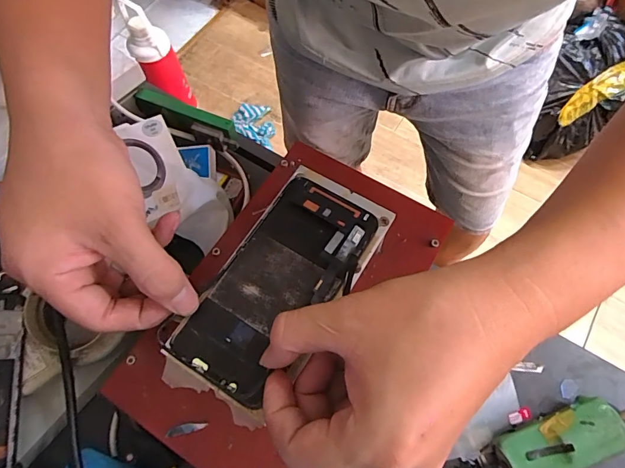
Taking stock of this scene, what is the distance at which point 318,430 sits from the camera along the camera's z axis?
184mm

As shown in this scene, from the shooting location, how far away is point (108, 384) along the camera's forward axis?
0.970 ft

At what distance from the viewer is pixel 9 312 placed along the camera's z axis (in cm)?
33.3

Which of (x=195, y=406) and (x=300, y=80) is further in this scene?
(x=300, y=80)

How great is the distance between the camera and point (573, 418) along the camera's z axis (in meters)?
0.320

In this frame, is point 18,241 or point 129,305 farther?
point 129,305

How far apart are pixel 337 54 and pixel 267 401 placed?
38.9 centimetres

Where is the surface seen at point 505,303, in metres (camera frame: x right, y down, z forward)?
(0.086, 0.031, 0.180)

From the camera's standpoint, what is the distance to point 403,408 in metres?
0.165

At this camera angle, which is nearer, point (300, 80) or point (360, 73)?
point (360, 73)

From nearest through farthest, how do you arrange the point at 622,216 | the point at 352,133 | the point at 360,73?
1. the point at 622,216
2. the point at 360,73
3. the point at 352,133

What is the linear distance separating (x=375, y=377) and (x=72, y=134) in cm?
19.6

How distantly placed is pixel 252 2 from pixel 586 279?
6.034 feet

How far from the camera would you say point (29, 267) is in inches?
8.25

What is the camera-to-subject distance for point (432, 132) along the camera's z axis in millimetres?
587

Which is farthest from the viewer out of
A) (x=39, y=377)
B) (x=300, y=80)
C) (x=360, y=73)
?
(x=300, y=80)

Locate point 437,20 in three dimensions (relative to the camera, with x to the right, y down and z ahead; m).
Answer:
(0.101, -0.172, 0.324)

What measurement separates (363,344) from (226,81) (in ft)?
4.948

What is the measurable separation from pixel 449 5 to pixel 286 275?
0.234m

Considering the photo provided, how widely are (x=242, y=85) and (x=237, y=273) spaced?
4.526 ft

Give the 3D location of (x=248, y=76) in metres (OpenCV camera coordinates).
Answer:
(-0.235, -0.585, 1.514)

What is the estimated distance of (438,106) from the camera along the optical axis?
1.730 ft

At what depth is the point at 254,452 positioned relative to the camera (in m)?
0.274
